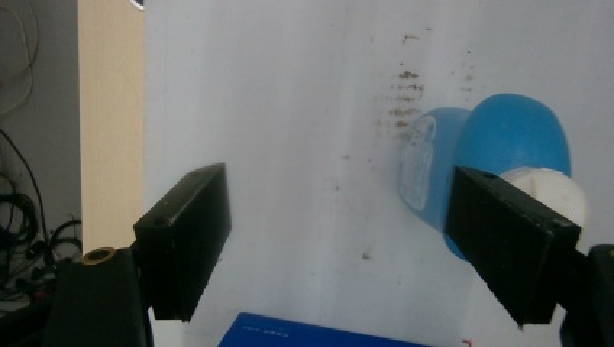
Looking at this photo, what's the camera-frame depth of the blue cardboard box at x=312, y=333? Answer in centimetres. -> 32.2 cm
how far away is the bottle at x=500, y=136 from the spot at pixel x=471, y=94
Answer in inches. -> 6.8 in
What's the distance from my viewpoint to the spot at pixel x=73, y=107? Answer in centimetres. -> 107.4 cm
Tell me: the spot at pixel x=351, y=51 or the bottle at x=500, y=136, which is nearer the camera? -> the bottle at x=500, y=136
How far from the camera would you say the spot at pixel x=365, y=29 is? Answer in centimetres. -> 29.0 cm
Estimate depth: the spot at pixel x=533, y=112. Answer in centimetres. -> 13.9 cm
